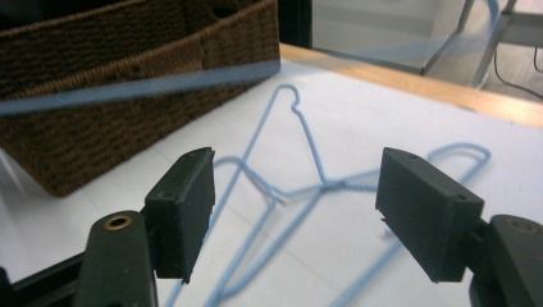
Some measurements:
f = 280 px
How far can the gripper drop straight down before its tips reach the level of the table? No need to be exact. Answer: The tips are 141 millimetres up.
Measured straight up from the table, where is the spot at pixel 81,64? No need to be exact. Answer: Its height is 46 millimetres.
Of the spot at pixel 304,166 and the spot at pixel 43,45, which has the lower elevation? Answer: It's the spot at pixel 304,166.
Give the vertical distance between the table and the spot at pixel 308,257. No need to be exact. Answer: It's 0 millimetres up.
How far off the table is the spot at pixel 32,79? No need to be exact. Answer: Its height is 52 millimetres.
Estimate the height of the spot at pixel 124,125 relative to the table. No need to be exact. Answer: Its height is 43 millimetres.
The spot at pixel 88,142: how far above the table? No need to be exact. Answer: It's 45 millimetres up.
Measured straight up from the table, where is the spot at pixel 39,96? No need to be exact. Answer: It's 112 millimetres up.
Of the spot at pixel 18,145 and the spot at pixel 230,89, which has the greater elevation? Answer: It's the spot at pixel 18,145.
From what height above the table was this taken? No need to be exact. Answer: The camera is at 221 millimetres.
